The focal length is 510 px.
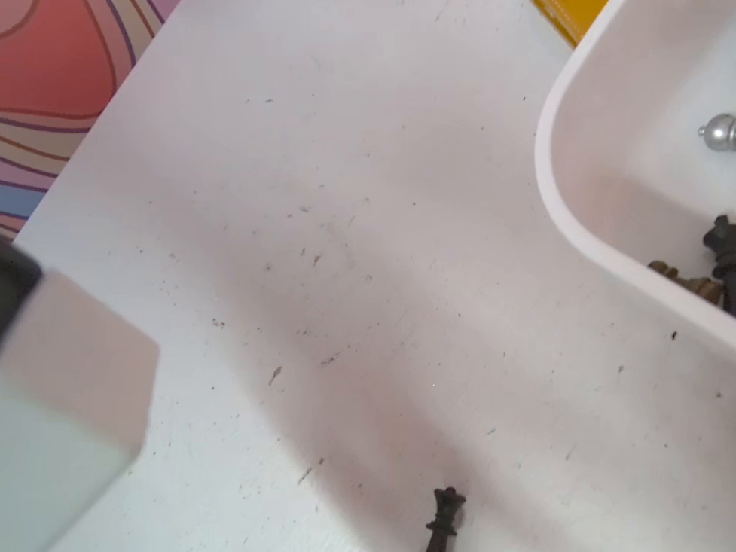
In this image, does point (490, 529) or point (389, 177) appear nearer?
point (490, 529)

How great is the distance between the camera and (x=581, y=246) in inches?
5.73

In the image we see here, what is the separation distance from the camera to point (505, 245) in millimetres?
237

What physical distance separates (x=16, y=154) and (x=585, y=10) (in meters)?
0.518

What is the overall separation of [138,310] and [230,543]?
17.5 cm

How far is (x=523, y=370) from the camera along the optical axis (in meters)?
0.208

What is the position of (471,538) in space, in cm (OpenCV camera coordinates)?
(4.2, 10.0, 19.4)

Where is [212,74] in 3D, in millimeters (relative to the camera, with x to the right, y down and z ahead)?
(-111, -139, 441)

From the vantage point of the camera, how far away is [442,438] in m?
0.217

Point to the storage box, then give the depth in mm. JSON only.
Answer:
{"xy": [551, 145], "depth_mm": 167}

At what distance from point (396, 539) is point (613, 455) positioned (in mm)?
99

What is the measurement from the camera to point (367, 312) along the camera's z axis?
0.882 feet

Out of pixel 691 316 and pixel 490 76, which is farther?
pixel 490 76

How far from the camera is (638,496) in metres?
0.164

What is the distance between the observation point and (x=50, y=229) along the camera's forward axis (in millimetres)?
487

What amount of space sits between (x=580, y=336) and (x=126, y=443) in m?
0.170

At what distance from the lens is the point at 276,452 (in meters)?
0.268

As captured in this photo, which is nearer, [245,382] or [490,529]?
[490,529]
